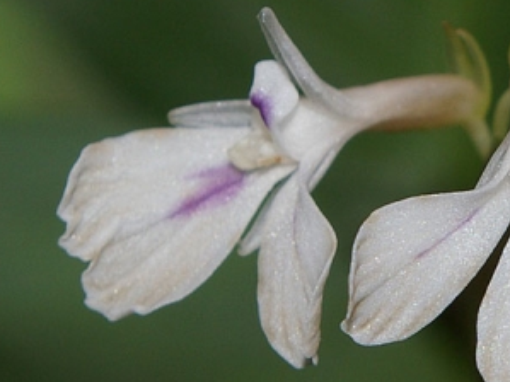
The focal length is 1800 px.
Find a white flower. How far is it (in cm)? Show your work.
Position in the image: (229, 183)
Edges: (82, 278), (461, 77)
Apparent size = √((461 - 82)² + (278 - 77)²) = 429 px
Real size ≈ 2.0 cm
Distance from the camera = focal length × real size / apparent size = 1800 × 2.0 / 429 = 8.4 cm
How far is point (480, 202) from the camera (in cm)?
8.1
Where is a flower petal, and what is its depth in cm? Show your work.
Position in the image: (157, 214)
Edges: (82, 278), (246, 132)
Apparent size = √((246 - 82)² + (278 - 132)²) = 220 px
Real size ≈ 1.0 cm
Distance from the camera = focal length × real size / apparent size = 1800 × 1.0 / 220 = 8.2 cm
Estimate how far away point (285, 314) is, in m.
0.08
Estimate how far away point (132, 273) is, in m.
0.08
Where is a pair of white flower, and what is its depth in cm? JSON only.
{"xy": [401, 249], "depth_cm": 7.9}
